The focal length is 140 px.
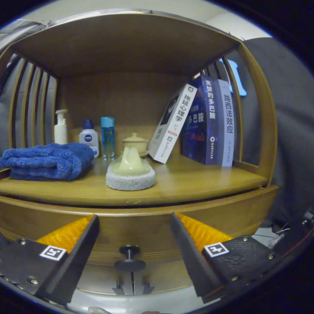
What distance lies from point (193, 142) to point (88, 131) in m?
0.321

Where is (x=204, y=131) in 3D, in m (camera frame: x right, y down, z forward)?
(0.122, -0.075, 0.342)

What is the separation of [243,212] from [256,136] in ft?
2.420

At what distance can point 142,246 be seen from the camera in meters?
0.145

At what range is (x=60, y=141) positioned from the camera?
375mm

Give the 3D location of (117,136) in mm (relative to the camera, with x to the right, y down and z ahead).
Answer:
(-140, -84, 491)

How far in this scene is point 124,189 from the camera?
0.600ft

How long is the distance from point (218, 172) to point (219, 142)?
0.099 m

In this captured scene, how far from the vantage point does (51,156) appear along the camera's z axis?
189mm

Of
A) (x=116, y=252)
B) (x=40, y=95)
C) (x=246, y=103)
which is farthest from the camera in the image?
(x=246, y=103)

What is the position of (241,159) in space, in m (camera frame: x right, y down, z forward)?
(0.212, 0.005, 0.309)

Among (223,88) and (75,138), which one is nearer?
(223,88)

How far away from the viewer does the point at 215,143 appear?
338mm

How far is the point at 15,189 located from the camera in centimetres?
13.7

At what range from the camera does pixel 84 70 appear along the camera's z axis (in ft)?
1.216

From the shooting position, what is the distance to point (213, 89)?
1.025ft

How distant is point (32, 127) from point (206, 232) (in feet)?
1.509

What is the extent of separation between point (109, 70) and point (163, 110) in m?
0.273

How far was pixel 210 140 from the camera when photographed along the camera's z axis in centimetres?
33.7

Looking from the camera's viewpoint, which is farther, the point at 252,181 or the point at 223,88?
the point at 223,88

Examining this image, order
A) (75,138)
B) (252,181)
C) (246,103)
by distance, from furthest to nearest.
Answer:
(246,103) → (75,138) → (252,181)

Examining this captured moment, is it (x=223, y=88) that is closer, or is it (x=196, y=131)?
(x=223, y=88)

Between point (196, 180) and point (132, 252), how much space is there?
16.3cm
